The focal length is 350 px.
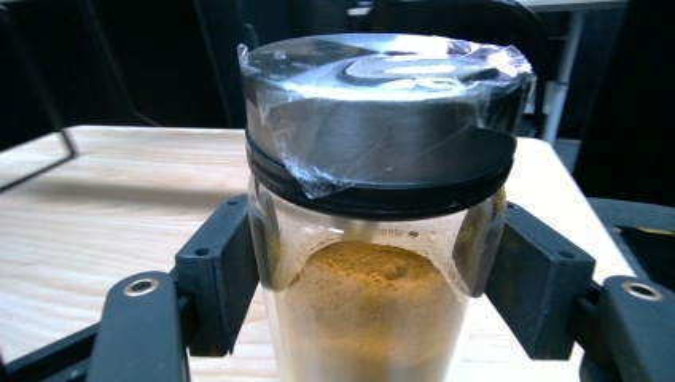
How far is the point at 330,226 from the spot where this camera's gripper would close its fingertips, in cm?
4.7

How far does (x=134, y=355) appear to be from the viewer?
0.052m

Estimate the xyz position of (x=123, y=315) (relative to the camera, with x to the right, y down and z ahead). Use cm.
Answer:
(-3.7, 2.2, 6.0)

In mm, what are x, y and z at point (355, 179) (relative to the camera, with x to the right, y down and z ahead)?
(3, -2, 60)

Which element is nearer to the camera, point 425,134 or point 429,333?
point 425,134

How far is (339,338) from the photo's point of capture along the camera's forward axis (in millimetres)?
79

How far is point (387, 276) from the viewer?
70mm

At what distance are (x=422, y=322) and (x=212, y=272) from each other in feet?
0.152

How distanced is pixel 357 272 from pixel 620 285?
0.163ft

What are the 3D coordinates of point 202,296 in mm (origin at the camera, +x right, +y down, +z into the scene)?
(-29, 23, 74)

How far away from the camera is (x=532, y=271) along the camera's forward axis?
0.078 m

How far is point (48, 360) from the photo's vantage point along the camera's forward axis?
0.064m

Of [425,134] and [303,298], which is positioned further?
[303,298]

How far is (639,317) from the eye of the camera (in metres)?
0.058

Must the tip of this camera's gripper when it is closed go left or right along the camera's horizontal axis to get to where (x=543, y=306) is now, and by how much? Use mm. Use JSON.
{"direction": "right", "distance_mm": 36}

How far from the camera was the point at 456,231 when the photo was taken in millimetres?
68

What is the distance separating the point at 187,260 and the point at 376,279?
3.9 cm

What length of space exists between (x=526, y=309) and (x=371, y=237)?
4.4cm

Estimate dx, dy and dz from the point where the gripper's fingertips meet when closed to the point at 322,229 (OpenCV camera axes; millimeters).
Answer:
(-12, 1, -45)

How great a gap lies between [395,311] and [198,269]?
0.139 feet

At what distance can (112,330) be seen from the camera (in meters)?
0.057

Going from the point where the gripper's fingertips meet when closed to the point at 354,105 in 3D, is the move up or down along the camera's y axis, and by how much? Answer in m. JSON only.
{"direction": "up", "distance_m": 0.020}

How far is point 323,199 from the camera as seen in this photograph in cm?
6.3
